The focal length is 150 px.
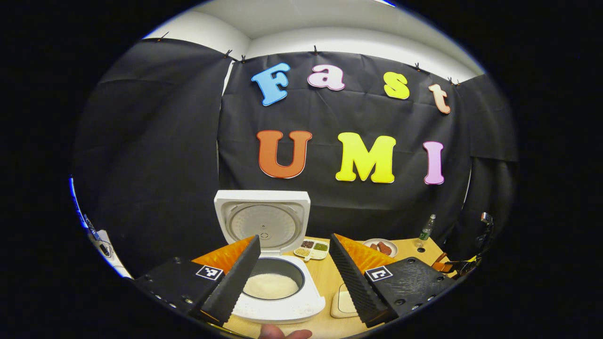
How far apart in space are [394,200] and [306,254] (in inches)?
21.88

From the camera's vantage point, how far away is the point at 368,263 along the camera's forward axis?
0.260ft

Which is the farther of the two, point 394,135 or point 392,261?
point 394,135

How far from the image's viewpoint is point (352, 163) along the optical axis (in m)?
0.741

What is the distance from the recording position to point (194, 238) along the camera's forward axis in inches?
24.05

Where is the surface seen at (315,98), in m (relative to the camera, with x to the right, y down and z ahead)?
(0.084, -0.468, 0.750)

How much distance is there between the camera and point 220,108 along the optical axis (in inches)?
30.83

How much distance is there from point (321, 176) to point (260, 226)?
1.622 feet

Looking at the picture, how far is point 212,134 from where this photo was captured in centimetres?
74.4

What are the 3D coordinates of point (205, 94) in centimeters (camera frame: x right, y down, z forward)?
(-55.4, -51.0, 63.4)

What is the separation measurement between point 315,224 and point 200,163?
737 mm

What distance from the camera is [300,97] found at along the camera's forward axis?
30.01 inches

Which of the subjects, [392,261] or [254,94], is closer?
[392,261]

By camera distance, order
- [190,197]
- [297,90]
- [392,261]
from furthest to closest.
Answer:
[297,90]
[190,197]
[392,261]

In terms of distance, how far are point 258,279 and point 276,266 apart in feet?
0.276

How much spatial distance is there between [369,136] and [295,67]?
26.65 inches

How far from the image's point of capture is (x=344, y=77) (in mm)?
701

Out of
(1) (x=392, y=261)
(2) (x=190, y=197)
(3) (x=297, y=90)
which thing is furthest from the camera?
(3) (x=297, y=90)

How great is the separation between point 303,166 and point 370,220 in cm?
50.3

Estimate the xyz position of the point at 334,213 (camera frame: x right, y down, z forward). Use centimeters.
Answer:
(18.0, 24.8, 75.8)

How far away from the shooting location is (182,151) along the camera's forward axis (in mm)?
573

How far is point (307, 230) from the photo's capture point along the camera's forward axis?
2.554ft
